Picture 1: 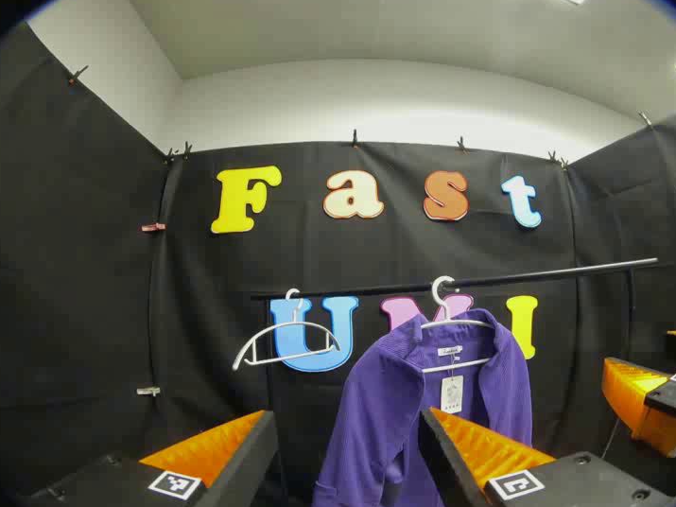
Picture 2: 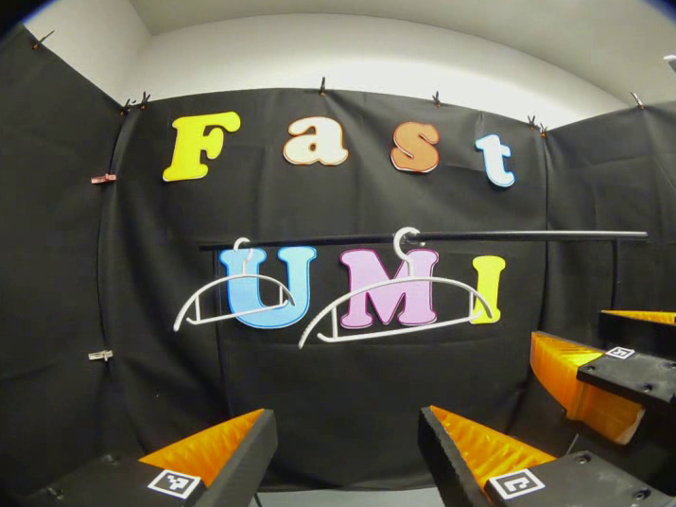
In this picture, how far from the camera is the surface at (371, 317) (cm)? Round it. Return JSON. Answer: {"estimate_cm": 103}
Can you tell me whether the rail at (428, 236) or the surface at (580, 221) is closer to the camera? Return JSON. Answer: {"estimate": "rail at (428, 236)"}
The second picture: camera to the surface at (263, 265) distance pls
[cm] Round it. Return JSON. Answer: {"estimate_cm": 101}
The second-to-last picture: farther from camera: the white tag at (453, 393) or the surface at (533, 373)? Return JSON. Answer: {"estimate": "surface at (533, 373)"}
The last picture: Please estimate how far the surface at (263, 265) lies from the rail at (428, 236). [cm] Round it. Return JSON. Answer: {"estimate_cm": 66}
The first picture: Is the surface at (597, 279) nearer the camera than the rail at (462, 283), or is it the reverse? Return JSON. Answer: {"estimate": "rail at (462, 283)"}
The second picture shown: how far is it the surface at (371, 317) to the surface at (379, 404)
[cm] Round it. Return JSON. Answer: {"estimate_cm": 40}
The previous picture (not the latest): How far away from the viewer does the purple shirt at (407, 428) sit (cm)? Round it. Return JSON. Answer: {"estimate_cm": 44}
